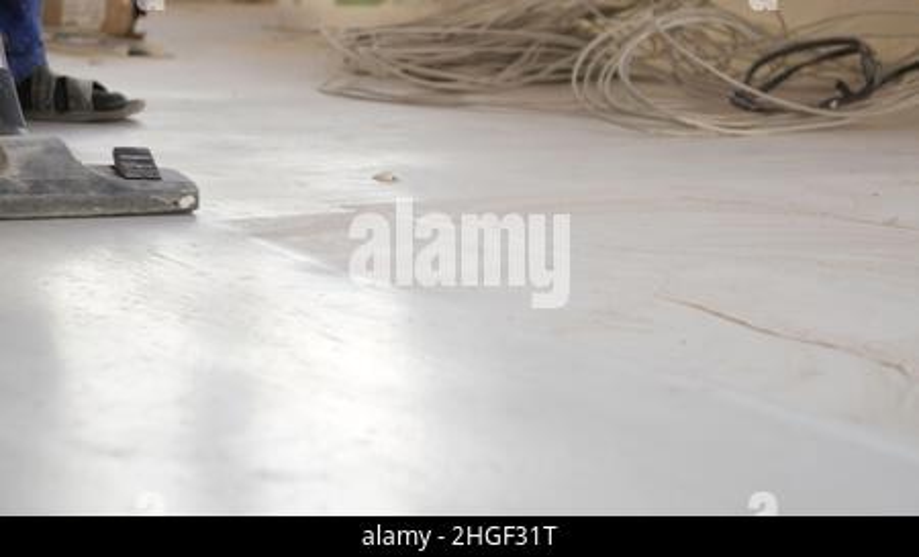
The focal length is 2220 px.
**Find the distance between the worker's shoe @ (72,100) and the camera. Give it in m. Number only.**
4.47

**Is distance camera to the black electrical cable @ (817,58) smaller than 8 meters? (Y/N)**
Y.

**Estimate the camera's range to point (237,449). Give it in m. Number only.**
2.73

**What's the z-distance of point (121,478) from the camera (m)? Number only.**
2.67

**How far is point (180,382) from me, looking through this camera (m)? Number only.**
2.88

